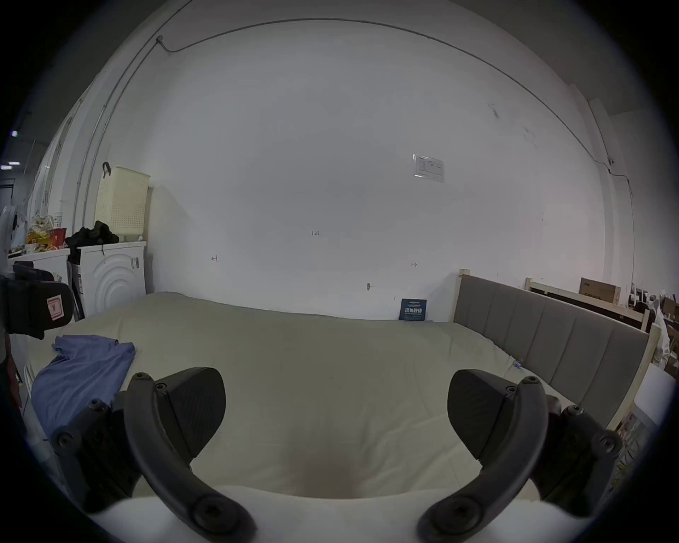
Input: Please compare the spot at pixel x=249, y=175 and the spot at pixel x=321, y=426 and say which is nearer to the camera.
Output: That would be the spot at pixel x=321, y=426.
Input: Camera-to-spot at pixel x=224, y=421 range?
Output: Looks like 31.4 cm.
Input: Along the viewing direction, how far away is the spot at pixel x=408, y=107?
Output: The spot at pixel x=408, y=107 sits about 103.0 cm away.
